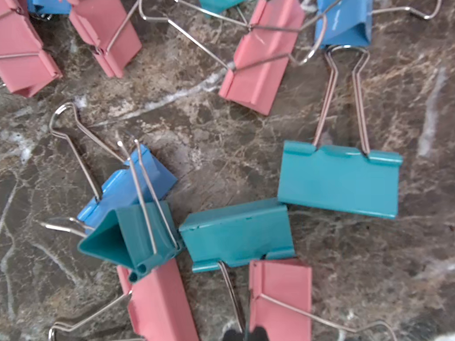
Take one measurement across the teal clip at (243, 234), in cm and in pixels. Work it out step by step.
Physical size ≈ 5.0 cm
Opposite edges: (184, 245), (289, 226)
Size in pixels = √((289 − 184)² + (245 − 226)²) = 107 px
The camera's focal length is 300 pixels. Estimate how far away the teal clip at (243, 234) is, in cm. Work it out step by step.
Depth = focal length × physical size / size in pixels = 300 × 5.0 / 107 = 14.0 cm
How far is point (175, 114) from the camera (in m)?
0.164
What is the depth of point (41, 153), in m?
0.175
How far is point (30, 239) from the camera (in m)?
0.170
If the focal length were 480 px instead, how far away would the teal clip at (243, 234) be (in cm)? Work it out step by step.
Depth = focal length × physical size / size in pixels = 480 × 5.0 / 107 = 22.4 cm
